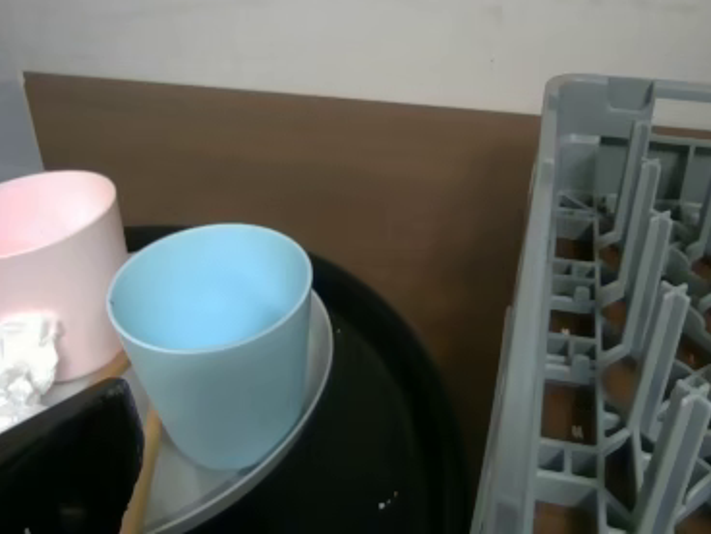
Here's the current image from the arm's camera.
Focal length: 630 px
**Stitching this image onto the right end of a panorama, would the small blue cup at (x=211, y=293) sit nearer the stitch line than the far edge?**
Yes.

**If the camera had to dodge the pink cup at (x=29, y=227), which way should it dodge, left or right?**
Right.

